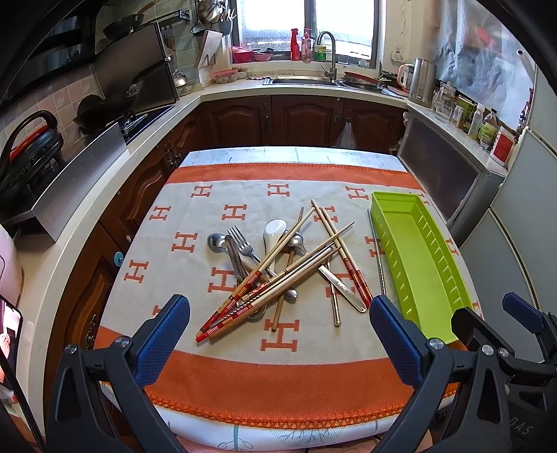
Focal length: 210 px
Input: What is the depth value of the spot at pixel 285,85? Tell me briefly.
Output: Approximately 0.867 metres.
Input: Depth check: which is nearer the camera, the spot at pixel 336,131 or the spot at pixel 289,315? Tell me briefly.
Output: The spot at pixel 289,315, I think.
Input: Estimate depth: the spot at pixel 329,164. Answer in a sentence.
Output: That's 0.525 metres.
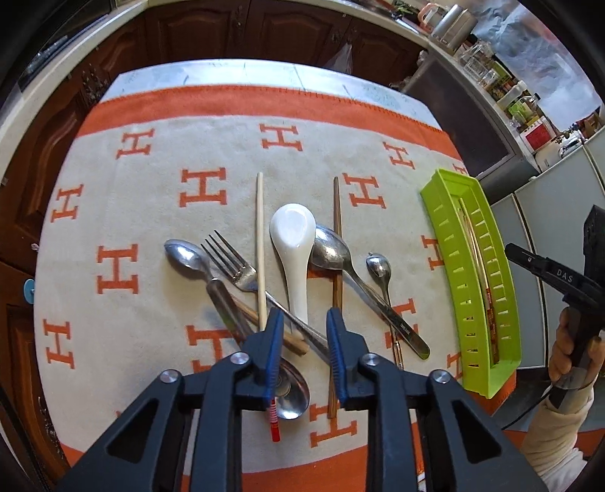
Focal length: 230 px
Input: What is the depth value of the spot at pixel 114,255? Tell me briefly.
Output: Approximately 0.160 metres.
Input: Depth check: which is nearer the camera, the spot at pixel 221,417 or the spot at pixel 214,110? Tell me briefly.
Output: The spot at pixel 221,417, I think.
Input: Estimate depth: the spot at pixel 484,296. Answer in a sentence.
Output: That's 0.262 metres.
